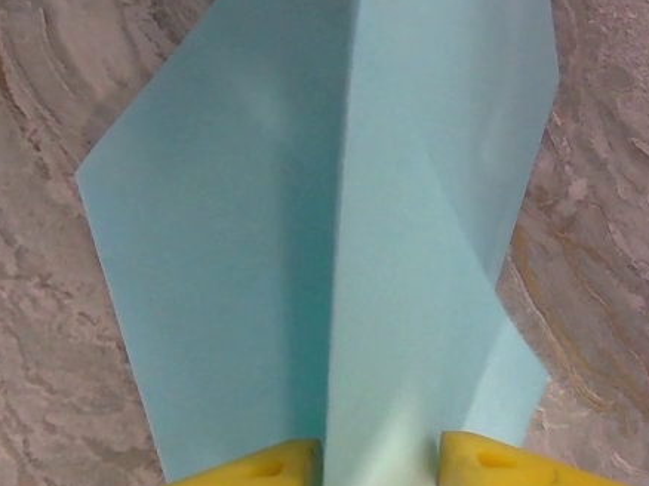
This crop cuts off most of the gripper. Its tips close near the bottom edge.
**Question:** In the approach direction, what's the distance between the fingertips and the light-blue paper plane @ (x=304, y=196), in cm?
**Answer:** 5.9 centimeters

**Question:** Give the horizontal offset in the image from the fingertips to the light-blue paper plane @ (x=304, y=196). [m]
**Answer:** left 0.018 meters

